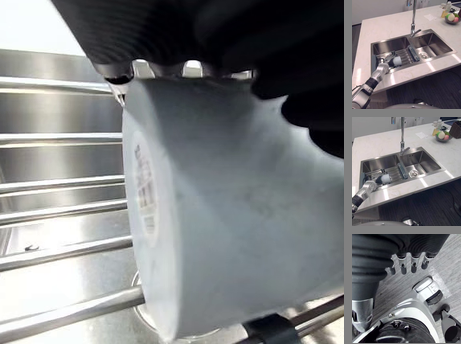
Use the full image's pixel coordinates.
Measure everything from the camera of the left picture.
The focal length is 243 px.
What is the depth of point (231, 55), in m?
0.06
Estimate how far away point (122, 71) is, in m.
0.09
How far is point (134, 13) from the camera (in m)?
0.07
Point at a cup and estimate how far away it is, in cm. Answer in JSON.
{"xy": [240, 222], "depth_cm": 6.7}
